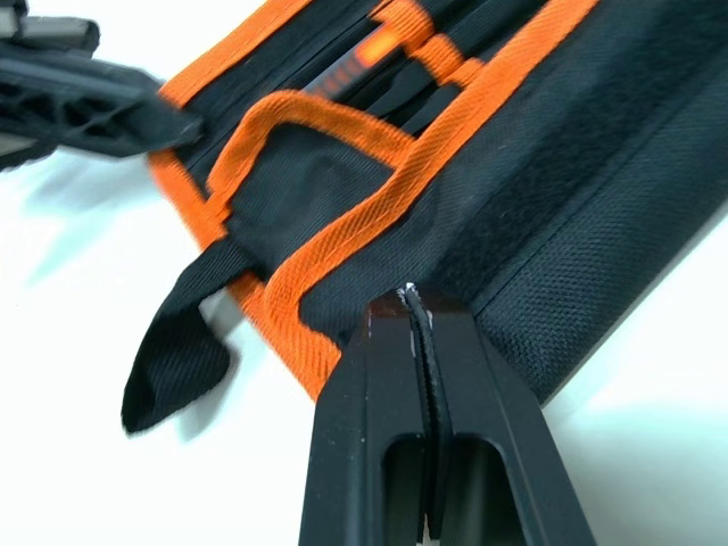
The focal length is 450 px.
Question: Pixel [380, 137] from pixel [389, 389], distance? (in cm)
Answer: 8.1

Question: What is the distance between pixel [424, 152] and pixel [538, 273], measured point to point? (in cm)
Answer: 4.1

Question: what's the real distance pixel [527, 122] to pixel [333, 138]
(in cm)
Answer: 5.5

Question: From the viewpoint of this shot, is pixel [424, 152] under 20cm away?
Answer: yep

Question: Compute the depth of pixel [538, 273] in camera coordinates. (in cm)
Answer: 9.6

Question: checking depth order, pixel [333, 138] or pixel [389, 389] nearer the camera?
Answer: pixel [389, 389]

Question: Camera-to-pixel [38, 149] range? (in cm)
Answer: 15.1

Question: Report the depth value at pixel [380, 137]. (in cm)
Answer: 12.5

